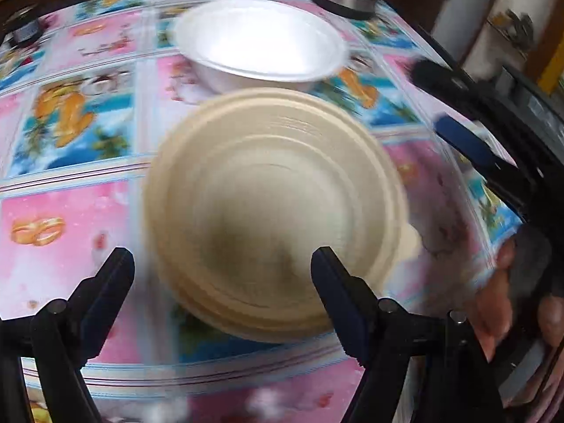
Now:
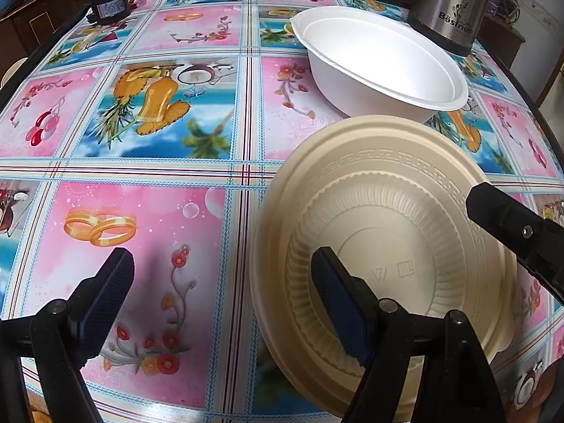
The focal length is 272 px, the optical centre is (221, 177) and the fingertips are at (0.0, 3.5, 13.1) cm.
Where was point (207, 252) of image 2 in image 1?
[120, 233]
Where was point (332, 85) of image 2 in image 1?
[213, 76]
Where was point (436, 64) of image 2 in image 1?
[317, 38]
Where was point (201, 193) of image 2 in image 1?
[109, 187]
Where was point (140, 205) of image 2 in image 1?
[66, 205]
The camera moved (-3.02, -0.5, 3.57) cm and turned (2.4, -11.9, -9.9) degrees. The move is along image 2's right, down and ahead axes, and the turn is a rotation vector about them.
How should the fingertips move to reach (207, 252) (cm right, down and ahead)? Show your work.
In image 1: (120, 233)
Lens distortion: too large to triangulate
Depth ≈ 14.4 cm
Right of the camera = (x - centre x) × depth / focal length = (207 - 221) × 14.4 / 272 = -0.7 cm
Down from the camera = (y - centre y) × depth / focal length = (252 - 177) × 14.4 / 272 = 4.0 cm
From the fingertips = (right, down, depth) - fingertips = (-0.7, 4.0, 14.4) - (0.0, 3.5, 13.1) = (-0.7, 0.5, 1.3) cm
Between the fingers? maybe
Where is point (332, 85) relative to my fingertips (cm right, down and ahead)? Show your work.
In image 1: (213, 76)
Lens distortion: too large to triangulate
Depth ≈ 16.6 cm
Right of the camera ≈ 7.6 cm
Down from the camera ≈ -6.2 cm
From the fingertips = (right, down, depth) - fingertips = (7.6, -6.2, 16.6) - (0.0, 3.5, 13.1) = (7.6, -9.7, 3.5) cm
Between the fingers? no
